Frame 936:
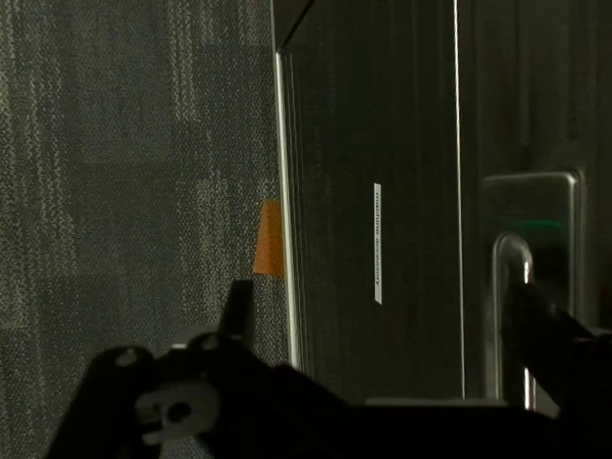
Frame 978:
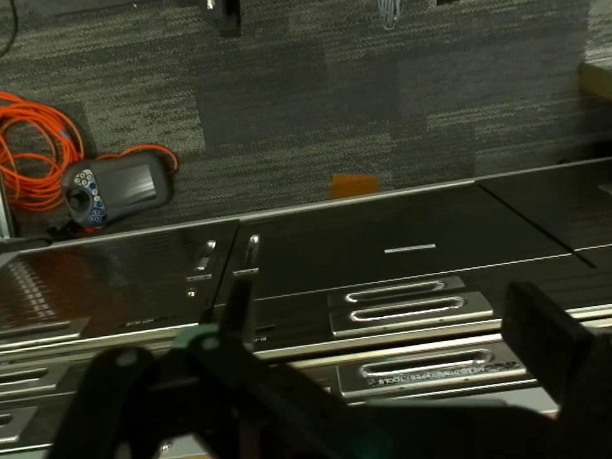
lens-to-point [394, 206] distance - 1100 millimetres
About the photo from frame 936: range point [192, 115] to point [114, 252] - 262 millimetres
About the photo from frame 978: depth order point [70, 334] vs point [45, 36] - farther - point [45, 36]
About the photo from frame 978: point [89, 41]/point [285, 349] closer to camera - point [285, 349]
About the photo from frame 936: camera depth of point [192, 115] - 776 millimetres
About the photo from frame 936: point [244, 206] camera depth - 808 millimetres
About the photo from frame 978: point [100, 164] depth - 1203 millimetres
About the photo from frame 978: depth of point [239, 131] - 1252 millimetres
